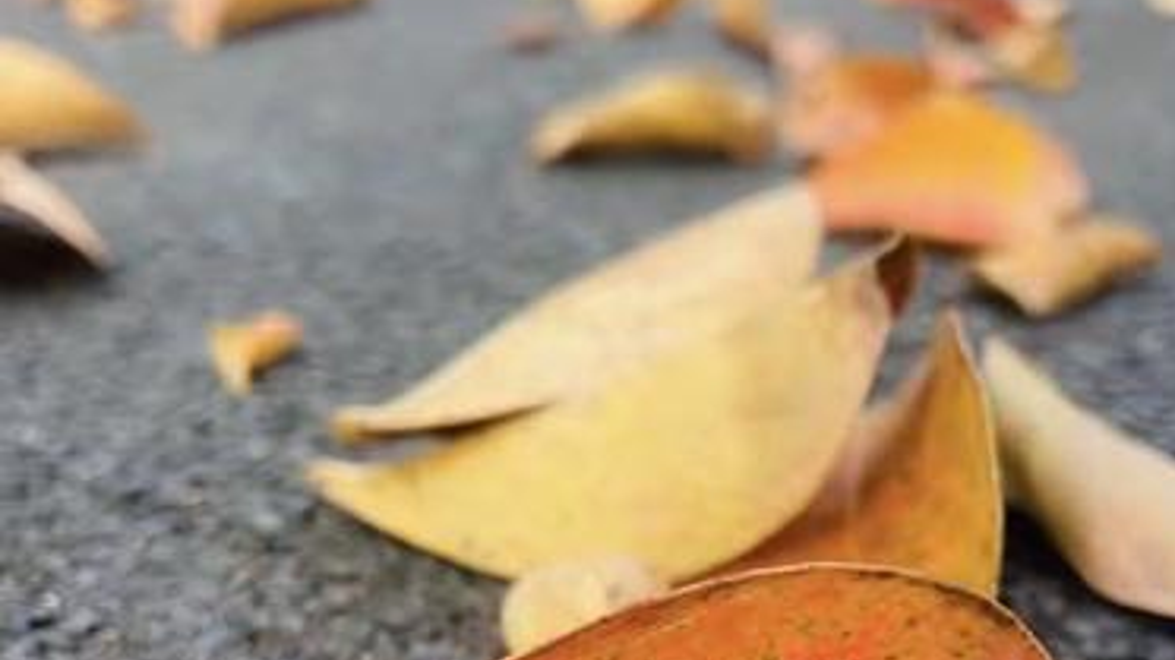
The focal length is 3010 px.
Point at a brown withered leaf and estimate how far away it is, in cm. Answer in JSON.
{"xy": [652, 446], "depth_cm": 26.1}
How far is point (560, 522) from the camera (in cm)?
26.5
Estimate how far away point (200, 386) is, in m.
0.32
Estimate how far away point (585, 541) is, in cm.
26.3
